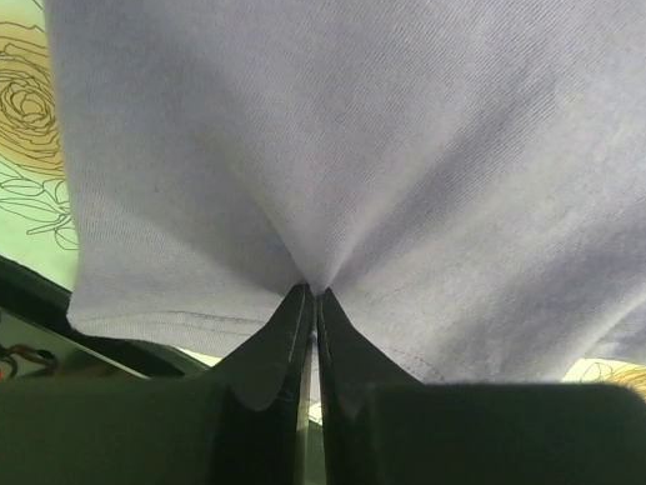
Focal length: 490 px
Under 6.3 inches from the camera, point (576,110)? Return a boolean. True
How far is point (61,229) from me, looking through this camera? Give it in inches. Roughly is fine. Point (61,229) sits 5 inches from the camera.
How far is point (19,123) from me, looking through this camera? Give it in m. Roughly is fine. From where the picture was taken, point (19,123) is about 0.11 metres away.
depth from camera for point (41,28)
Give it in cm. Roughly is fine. Along the camera's viewing axis, point (41,28) is 10 centimetres out.
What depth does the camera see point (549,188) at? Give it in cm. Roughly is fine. The distance between the lens and point (549,188) is 11 centimetres.
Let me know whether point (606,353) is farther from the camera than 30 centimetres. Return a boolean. False
